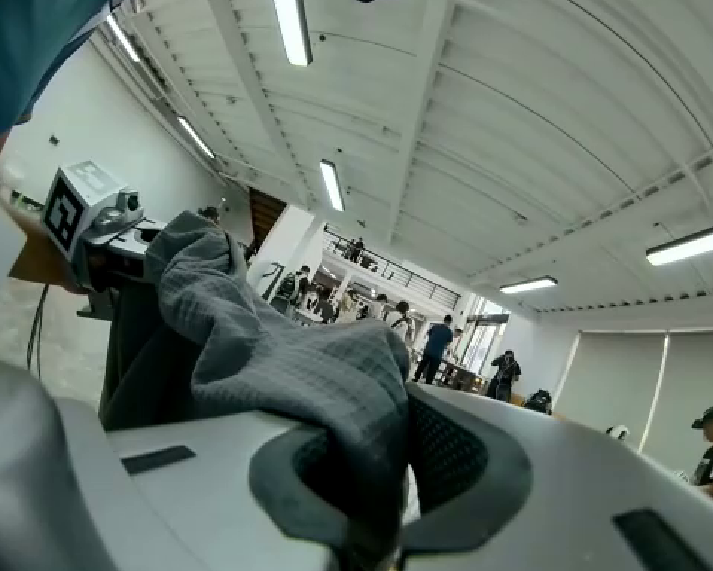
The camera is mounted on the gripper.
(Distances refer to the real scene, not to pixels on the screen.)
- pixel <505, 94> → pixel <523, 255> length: 229.3 cm
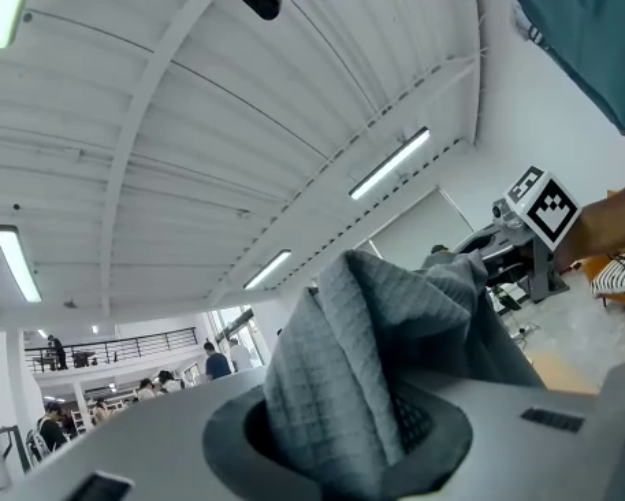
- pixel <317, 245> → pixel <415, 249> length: 208.1 cm
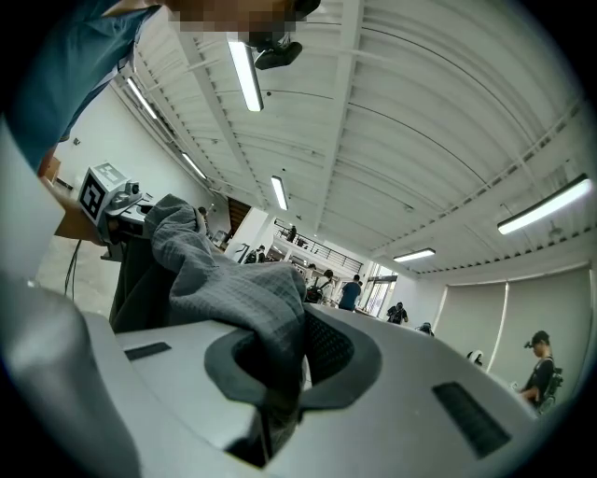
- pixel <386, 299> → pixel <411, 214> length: 376.6 cm
